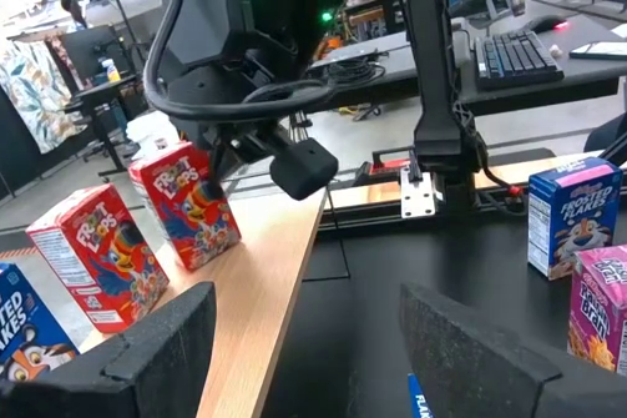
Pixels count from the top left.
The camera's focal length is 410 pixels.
Would a move to the left bring the gripper in line with the pink Raisin Bran box @ column 618, row 298?
no
How far is the blue cereal box @ column 574, row 191 displaced sideways from the gripper fingers? (Unit: inches)
right by 11.8
Give the straight-line distance between the red box @ column 86, row 237 and the tool tip. (Unit: inches) Number only.
10.8
What is the remaining forward travel for the fingers to reach the pink Raisin Bran box @ column 618, row 298? (Unit: inches) Number only.
5.8
